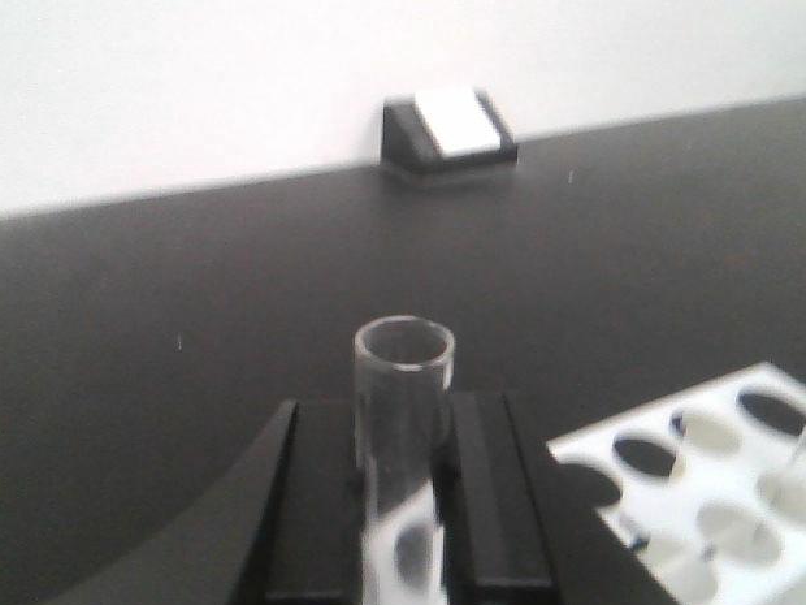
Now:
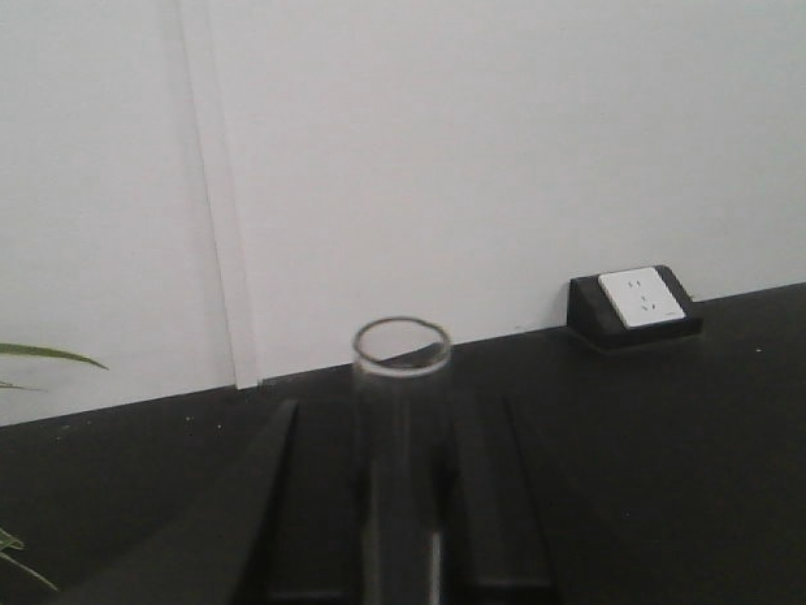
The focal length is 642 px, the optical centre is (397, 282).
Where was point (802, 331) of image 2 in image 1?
[610, 159]
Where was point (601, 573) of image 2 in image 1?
on the gripper
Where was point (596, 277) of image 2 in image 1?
[411, 99]
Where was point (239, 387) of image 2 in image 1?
out of view
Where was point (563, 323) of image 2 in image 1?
[377, 153]
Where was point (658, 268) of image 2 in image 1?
[475, 89]
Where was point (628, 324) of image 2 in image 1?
[444, 153]
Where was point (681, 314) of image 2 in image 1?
[497, 143]
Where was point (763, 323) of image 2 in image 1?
[574, 153]
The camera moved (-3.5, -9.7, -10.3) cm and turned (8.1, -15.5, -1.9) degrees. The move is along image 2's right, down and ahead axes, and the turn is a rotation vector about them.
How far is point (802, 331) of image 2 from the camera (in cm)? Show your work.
In image 1: (610, 159)
Lens distortion: small
Corrected for the turn = (610, 159) rotated by (-8.1, 15.5, 1.9) degrees = (825, 252)
Parallax in y = 252 - 331 = -79 px
Pixels from centre = 252 - 282 = -30 px
Depth = (focal length * move down - pixels from centre * move ahead) / parallax = (642 * (-9.7) - (-30) * (-10.3)) / (-79) = (-6227.4 - 309) / (-79) = -6536.4 / (-79) = 82.7 cm
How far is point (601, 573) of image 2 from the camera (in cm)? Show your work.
In image 1: it moves with the camera, so can't triangulate
Depth by eye ~ 7.4 cm
